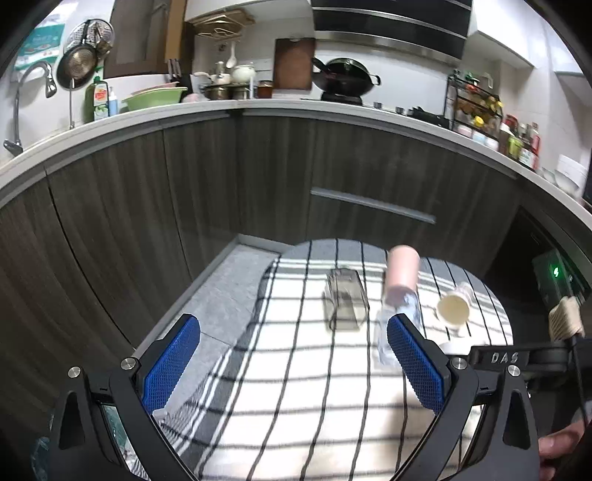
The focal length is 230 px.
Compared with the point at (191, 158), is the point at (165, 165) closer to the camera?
yes
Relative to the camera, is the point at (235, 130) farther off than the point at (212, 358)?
yes
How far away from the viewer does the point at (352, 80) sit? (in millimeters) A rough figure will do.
It's 799 mm away.
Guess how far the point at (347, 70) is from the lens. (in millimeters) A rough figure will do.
720 mm from the camera.
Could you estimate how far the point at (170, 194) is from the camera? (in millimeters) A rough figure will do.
670 mm or so.
